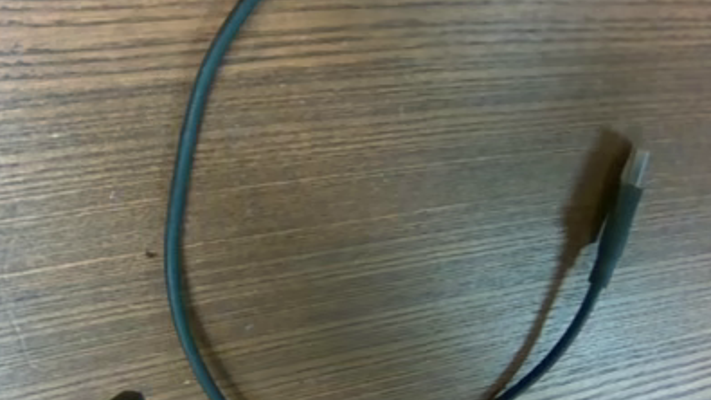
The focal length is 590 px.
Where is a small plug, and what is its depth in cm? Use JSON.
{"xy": [621, 215], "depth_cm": 20.1}
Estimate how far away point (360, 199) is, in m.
0.178
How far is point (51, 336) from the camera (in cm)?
16.2
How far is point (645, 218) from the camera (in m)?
0.216
